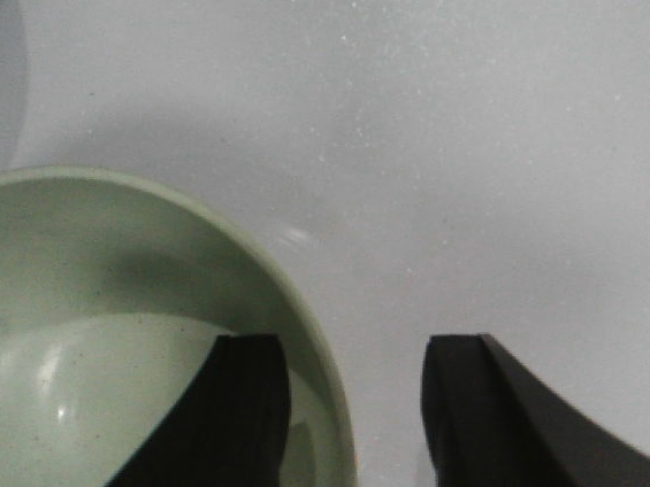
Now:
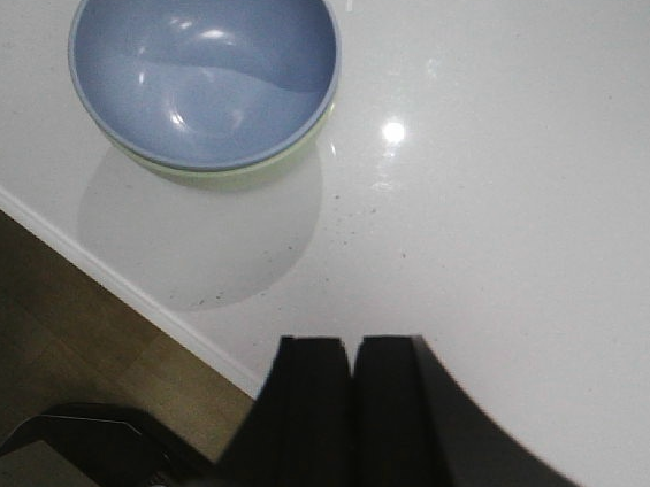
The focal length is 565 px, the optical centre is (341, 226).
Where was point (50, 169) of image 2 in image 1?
out of view
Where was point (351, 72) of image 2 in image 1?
[378, 229]
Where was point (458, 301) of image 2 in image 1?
out of view
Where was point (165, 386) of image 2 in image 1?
hidden
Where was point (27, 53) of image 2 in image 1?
out of view
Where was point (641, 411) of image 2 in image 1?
out of view
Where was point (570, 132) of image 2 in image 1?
out of view
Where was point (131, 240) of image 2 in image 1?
out of view
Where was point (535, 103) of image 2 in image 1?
out of view
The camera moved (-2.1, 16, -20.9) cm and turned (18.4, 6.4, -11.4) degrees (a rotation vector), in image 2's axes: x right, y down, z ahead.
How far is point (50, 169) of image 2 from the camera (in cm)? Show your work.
Same point in image 1: out of view, so can't triangulate
Estimated depth ≈ 34.1 cm
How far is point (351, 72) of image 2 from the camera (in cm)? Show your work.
Same point in image 1: (378, 229)
Lens distortion: small
Without the rotation = (378, 229) rotated by (-18.4, -6.4, 11.4) degrees = (295, 417)
Disparity in y = 417 − 72 = 345 px
Pixels from centre = 417 − 226 = 191 px
Depth = (focal length × move down − pixels from centre × move ahead) ÷ disparity = (565 × 16 − 191 × (-20.9)) ÷ 345 = (9040 − (-3991.9)) ÷ 345 = 13031.9 ÷ 345 = 37.8 cm
